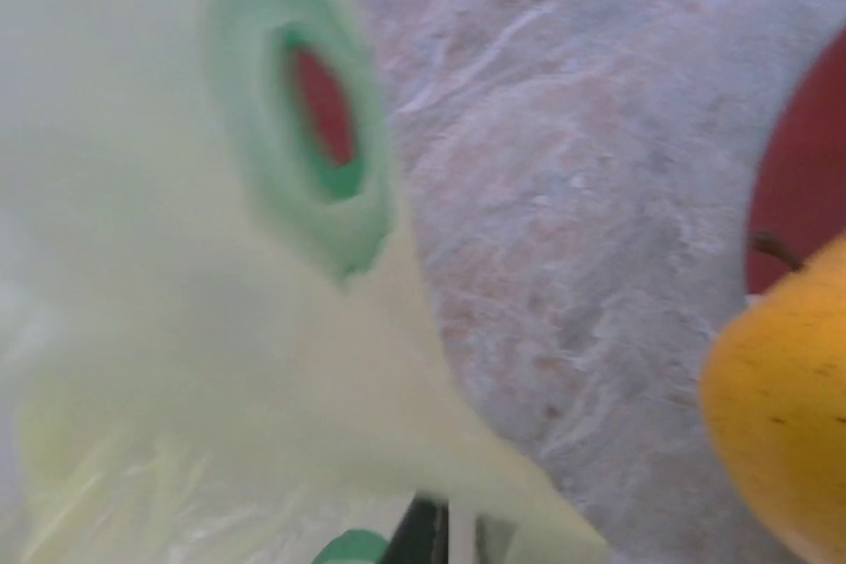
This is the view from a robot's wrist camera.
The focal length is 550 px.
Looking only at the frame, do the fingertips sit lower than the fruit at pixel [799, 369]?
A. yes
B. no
A. yes
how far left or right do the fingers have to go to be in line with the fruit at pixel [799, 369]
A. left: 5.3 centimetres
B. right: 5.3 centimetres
B. right: 5.3 centimetres
